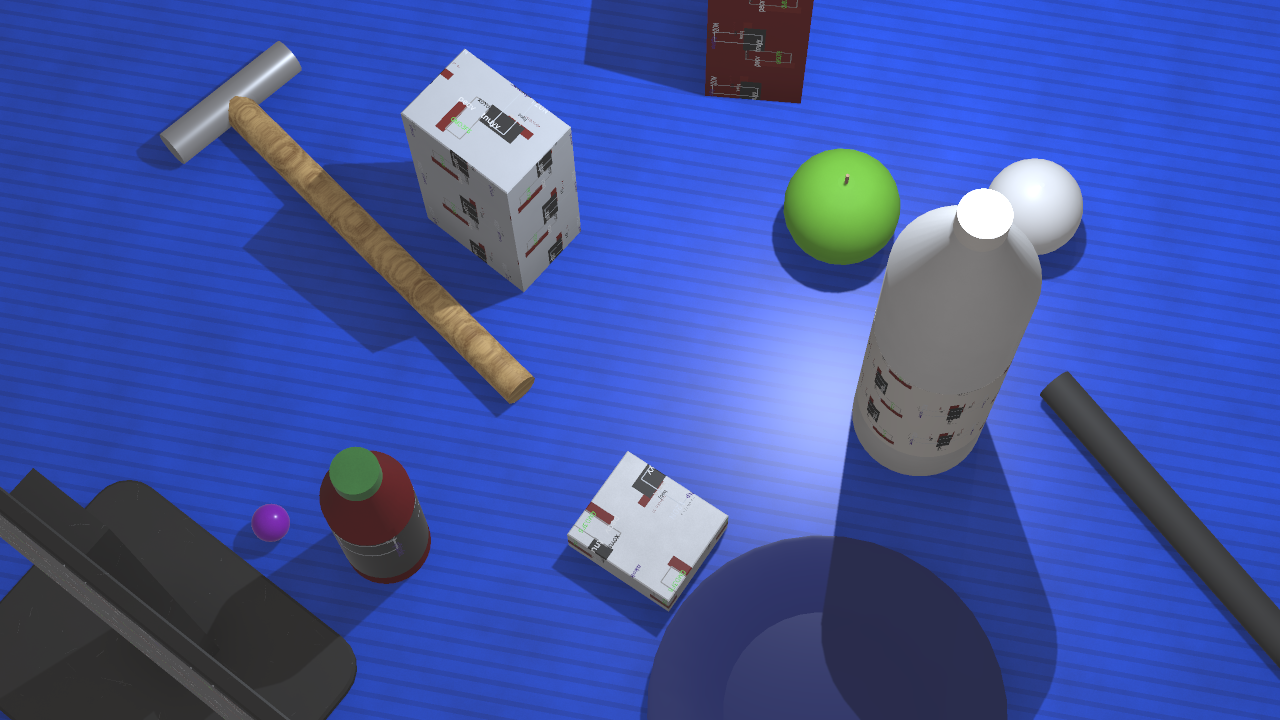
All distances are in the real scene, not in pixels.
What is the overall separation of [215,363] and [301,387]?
6.3 cm

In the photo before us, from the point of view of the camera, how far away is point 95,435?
1334 mm

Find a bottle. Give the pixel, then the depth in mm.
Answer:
(944, 333), 1096 mm

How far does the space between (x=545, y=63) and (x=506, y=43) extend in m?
0.034

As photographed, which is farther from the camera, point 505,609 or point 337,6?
point 337,6

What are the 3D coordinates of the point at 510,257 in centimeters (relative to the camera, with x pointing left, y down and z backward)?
(8.8, -7.0, -132.5)

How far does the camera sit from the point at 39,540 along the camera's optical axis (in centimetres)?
80.0

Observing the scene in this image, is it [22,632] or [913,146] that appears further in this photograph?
[913,146]

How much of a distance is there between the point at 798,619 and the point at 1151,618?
0.756 ft

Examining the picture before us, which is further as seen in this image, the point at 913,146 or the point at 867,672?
the point at 913,146

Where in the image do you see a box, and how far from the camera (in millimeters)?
(494, 169), 1232 millimeters

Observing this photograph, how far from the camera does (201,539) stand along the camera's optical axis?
1.295 m

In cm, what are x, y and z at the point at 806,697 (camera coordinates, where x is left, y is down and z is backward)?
(-10.7, 21.7, -125.6)

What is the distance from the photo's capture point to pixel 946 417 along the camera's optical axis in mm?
1207

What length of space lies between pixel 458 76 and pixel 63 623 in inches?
17.30

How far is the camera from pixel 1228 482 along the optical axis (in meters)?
1.310

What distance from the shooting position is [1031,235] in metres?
1.326

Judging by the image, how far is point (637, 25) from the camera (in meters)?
1.447

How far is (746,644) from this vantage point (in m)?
1.269
